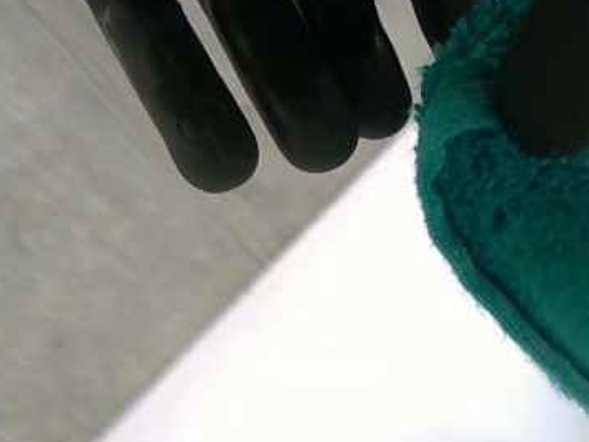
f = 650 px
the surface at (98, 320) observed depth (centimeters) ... 70.1
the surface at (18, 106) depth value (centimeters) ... 66.3
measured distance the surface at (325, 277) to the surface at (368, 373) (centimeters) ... 18.6
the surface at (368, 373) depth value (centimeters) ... 44.3
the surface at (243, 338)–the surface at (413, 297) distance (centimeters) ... 22.2
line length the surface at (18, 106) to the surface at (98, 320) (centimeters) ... 22.6
